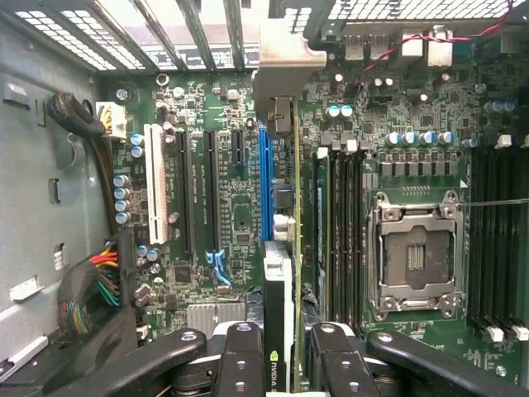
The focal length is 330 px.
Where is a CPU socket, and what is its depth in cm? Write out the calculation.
Pixel: (414, 239)
Edge pixels: (415, 204), (415, 310)
Span in pixels = 310 - 204 = 106 px
Physical span ~ 8.4 cm
Distance = focal length * physical span / span in pixels = 330 * 8.4 / 106 = 26.2 cm
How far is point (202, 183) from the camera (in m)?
0.25
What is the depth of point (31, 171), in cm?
16.8
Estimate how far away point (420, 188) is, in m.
0.25
